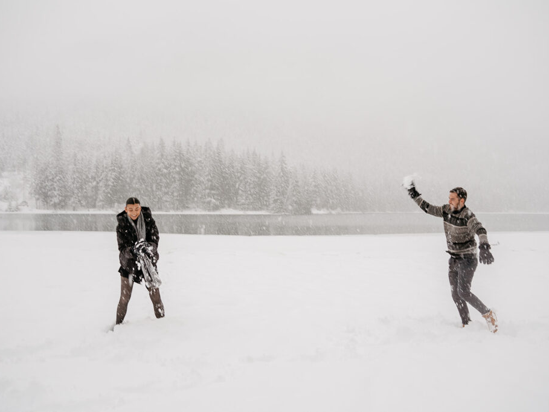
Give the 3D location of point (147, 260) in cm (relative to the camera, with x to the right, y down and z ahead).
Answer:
(-223, 95, 552)

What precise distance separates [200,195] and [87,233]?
135 feet

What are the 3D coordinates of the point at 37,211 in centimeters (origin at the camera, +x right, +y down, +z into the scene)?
(-5040, 109, 6698)

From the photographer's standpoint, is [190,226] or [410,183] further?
[190,226]

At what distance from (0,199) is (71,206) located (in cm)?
2359

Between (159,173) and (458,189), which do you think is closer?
(458,189)

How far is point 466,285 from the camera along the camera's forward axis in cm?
544

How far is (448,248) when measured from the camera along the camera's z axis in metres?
5.68

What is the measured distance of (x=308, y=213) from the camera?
72.8 metres

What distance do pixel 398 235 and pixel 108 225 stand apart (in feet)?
102

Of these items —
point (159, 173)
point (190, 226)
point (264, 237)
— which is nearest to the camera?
point (264, 237)

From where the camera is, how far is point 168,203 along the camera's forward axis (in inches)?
2517

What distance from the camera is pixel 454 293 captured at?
573 cm

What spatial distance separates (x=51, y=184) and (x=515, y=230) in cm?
7979

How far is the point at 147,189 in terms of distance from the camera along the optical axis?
64.8m

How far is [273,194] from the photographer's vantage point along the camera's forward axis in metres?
69.3

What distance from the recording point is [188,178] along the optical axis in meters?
64.4

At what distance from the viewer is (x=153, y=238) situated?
5714 millimetres

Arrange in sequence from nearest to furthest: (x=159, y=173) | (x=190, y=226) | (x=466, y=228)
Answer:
(x=466, y=228) < (x=190, y=226) < (x=159, y=173)

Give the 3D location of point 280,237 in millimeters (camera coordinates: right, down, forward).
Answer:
(451, 2370, 23857)

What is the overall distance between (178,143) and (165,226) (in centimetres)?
3356

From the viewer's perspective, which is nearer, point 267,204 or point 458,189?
point 458,189

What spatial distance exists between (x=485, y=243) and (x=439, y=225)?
4390cm
